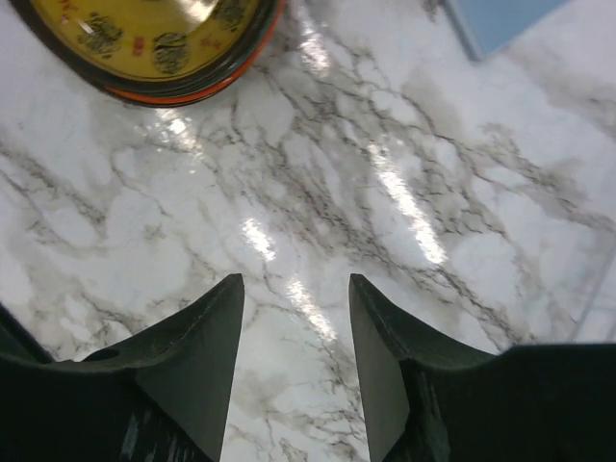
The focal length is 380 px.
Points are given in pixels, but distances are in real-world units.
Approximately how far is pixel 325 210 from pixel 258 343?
0.120 meters

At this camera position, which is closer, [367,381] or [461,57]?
[367,381]

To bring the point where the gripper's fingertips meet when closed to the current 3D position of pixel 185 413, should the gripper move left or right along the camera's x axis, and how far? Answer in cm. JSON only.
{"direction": "left", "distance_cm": 2.1}

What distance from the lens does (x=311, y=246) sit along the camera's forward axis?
27.5 centimetres

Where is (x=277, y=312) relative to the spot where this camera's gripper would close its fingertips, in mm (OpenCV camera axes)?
(-19, 41, 142)

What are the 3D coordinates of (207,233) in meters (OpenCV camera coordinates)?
(-0.075, 0.000, 0.274)

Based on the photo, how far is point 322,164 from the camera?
25.7cm

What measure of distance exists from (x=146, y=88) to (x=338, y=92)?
11.5cm

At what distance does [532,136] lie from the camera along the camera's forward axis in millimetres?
249

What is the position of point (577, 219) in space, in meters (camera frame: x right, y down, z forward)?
(0.189, -0.009, 0.265)

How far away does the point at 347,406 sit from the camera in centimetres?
31.5

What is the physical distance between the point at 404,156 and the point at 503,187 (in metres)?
0.073

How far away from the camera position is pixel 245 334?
29.7 cm

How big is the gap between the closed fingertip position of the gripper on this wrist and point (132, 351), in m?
0.078

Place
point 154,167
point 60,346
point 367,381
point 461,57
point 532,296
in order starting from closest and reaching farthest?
1. point 367,381
2. point 461,57
3. point 154,167
4. point 532,296
5. point 60,346

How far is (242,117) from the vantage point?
0.820 ft

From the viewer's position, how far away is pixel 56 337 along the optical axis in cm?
30.3

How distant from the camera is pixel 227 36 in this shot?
0.200 meters

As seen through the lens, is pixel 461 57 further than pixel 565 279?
No

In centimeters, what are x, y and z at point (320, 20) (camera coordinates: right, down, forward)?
(0.6, -13.1, 23.2)

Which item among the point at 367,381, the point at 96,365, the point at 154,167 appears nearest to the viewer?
the point at 96,365

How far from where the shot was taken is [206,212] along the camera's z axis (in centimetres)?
26.9

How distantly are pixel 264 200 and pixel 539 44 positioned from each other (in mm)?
202

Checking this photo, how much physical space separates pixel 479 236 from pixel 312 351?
0.506 ft

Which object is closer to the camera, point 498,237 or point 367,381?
point 367,381

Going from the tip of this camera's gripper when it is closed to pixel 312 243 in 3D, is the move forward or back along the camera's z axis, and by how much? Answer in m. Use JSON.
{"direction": "forward", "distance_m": 0.125}
